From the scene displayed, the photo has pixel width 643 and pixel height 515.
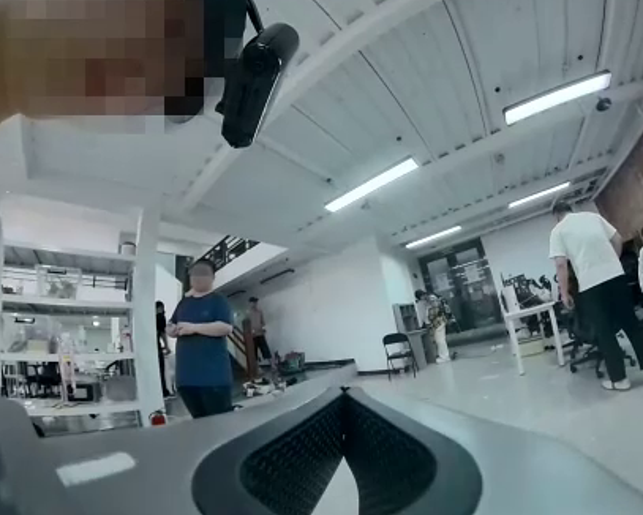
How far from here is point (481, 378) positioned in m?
2.35

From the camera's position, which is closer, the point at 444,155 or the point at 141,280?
the point at 141,280

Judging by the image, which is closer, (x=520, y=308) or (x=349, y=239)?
(x=520, y=308)

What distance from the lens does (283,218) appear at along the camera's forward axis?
3.94 metres

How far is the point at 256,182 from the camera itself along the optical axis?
294.8cm

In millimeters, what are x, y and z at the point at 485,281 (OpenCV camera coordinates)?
(3700, 520, 4625)

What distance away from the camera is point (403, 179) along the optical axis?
3.19 metres

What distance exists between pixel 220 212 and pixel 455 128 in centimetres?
328.5

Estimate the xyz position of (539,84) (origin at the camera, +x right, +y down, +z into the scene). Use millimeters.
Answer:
(2189, -1886, 1592)

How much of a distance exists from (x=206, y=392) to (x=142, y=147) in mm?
2308

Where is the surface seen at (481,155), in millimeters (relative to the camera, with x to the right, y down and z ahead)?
(1985, -1339, 2530)

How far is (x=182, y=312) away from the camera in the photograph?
1.83m

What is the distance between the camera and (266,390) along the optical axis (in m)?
3.03

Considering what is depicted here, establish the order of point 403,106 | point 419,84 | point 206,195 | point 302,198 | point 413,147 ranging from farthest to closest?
point 302,198 → point 206,195 → point 413,147 → point 403,106 → point 419,84

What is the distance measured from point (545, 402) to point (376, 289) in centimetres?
335.5

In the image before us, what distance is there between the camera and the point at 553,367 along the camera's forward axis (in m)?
1.77

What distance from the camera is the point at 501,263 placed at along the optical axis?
4.55 m

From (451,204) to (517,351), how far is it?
2.99 metres

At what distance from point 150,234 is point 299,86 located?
2208mm

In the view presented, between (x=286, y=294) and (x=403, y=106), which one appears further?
(x=286, y=294)

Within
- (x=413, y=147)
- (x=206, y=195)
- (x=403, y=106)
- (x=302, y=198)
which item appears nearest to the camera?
(x=403, y=106)

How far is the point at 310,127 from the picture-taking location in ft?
7.31

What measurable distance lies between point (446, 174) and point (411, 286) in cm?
266.4
